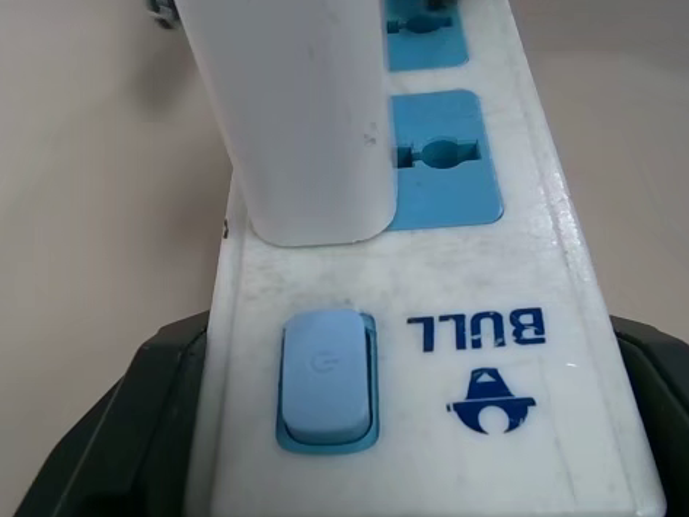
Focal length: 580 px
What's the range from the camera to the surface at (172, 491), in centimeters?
I'd estimate 6.7cm.
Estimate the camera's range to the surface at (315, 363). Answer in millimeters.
75mm or so.
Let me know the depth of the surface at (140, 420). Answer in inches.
About 2.6in from the camera.
